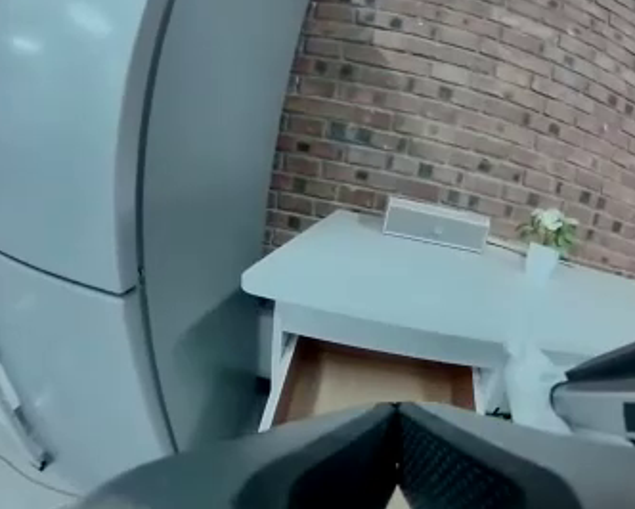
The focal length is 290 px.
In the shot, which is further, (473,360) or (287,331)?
(287,331)

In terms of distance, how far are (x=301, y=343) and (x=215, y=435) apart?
1.623 ft

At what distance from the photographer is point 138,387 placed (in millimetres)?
387

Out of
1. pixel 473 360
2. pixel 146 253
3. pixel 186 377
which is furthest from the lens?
pixel 186 377

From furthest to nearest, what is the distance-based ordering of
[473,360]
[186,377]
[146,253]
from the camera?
[186,377] → [146,253] → [473,360]

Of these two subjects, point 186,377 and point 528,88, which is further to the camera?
point 528,88

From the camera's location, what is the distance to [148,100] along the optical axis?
1.021ft

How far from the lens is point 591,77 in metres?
0.544

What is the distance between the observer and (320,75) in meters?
0.756

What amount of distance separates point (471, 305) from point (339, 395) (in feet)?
0.864

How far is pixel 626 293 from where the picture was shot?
0.480m

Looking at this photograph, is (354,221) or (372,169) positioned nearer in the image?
(354,221)

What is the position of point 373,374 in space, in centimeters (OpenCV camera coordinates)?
(9.3, 21.1, 47.6)

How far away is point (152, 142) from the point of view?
0.343 metres

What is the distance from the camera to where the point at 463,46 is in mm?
635

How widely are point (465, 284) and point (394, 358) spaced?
19.6 centimetres

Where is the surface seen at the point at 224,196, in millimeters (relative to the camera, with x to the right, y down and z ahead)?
(-187, -115, 578)

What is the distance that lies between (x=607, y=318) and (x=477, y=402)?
0.937 ft

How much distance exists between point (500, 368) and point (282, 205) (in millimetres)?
733

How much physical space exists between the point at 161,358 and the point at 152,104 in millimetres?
372

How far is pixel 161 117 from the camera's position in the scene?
346mm

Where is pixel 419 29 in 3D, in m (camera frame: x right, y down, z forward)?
(0.255, -0.640, 0.653)

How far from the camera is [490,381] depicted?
0.337m
